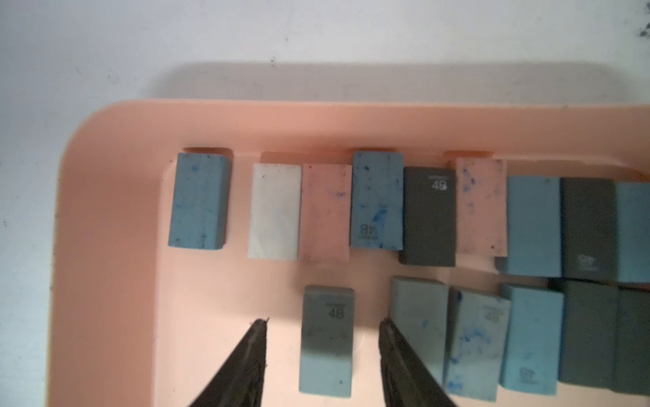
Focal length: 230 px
**To push the salmon-pink storage box at (156, 308) off the nearer of the photo's left and right edges, which side of it do I poke, left or right?**
right

**On which side of the eraser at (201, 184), left or right as the camera sees it, should a brace go so it doesn't tip when the gripper pulls it sideways?**
right

**Sweeping right in the camera image, does the gripper travel toward or away from the eraser?**
away from

